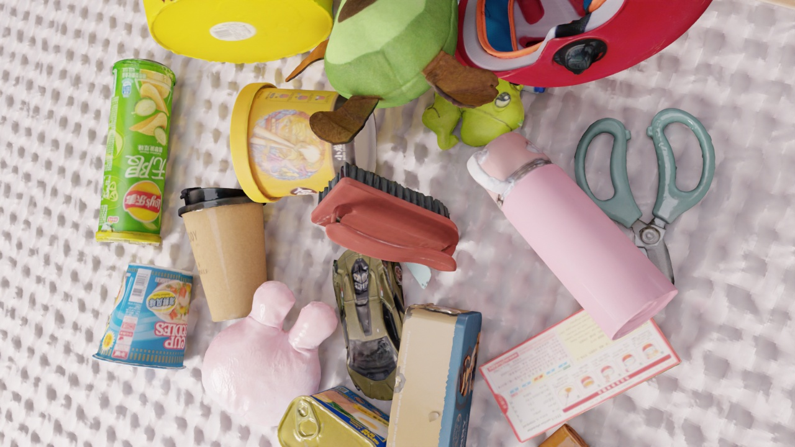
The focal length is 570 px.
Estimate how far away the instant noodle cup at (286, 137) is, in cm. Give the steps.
Opposite edges: (229, 142), (376, 142)
True size parallel to the image plane ≈ 14.4 cm
Size in pixels = 376 − 229 = 147 px
Depth = focal length × true size / size in pixels = 570 × 14.4 / 147 = 55.8 cm
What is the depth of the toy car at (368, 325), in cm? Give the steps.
Opposite edges: (366, 256), (378, 400)
True size parallel to the image plane ≈ 14.6 cm
Size in pixels = √((378 − 366)² + (400 − 256)²) = 144 px
Depth = focal length × true size / size in pixels = 570 × 14.6 / 144 = 57.8 cm
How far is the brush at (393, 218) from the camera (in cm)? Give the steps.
Opposite edges: (320, 193), (455, 250)
True size parallel to the image plane ≈ 13.6 cm
Size in pixels = √((455 − 320)² + (250 − 193)²) = 147 px
Depth = focal length × true size / size in pixels = 570 × 13.6 / 147 = 52.7 cm
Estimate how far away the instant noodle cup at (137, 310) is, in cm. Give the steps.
Opposite edges: (151, 265), (137, 365)
True size parallel to the image plane ≈ 11.4 cm
Size in pixels = √((151 − 137)² + (365 − 265)²) = 101 px
Depth = focal length × true size / size in pixels = 570 × 11.4 / 101 = 64.3 cm
